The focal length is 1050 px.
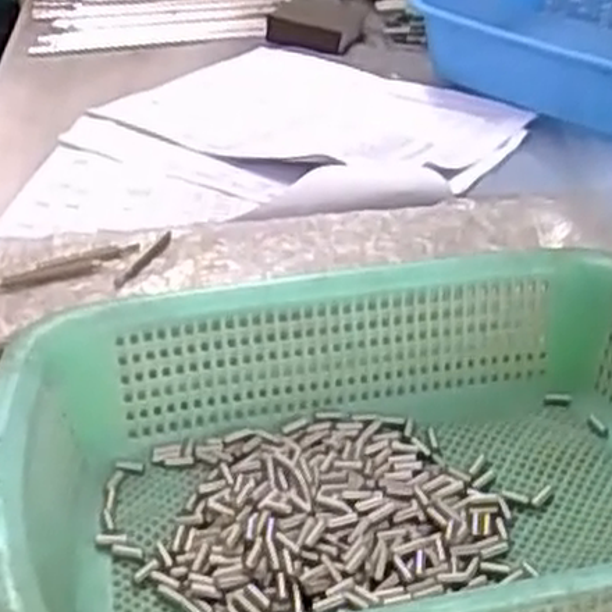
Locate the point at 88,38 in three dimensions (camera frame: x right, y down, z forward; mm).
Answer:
(-201, -249, 1016)

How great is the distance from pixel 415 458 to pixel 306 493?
6.0cm

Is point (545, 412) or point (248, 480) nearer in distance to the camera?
point (248, 480)

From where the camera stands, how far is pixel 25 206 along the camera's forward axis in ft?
2.37

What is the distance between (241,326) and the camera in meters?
0.49

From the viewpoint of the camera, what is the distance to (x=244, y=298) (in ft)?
1.62

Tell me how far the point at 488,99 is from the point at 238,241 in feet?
1.12

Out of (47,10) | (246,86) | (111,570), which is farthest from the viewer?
(47,10)

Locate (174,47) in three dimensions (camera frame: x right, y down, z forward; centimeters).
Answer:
(-12.2, -24.2, 101.3)

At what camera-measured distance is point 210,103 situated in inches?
34.17

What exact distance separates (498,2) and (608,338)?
0.58 metres

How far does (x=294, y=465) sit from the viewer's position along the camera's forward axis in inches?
18.43

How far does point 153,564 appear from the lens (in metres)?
0.43

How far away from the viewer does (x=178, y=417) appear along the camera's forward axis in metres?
0.50

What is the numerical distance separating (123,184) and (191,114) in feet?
0.41

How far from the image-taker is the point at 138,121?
852mm

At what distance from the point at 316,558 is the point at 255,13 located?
76.6cm

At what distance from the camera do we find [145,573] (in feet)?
1.40

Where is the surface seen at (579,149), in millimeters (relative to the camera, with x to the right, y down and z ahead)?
(208, -119, 789)

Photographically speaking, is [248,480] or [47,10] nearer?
[248,480]

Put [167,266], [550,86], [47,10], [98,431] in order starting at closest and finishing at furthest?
[98,431]
[167,266]
[550,86]
[47,10]

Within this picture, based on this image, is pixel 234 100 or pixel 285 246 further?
pixel 234 100

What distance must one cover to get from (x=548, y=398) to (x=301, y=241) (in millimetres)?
174
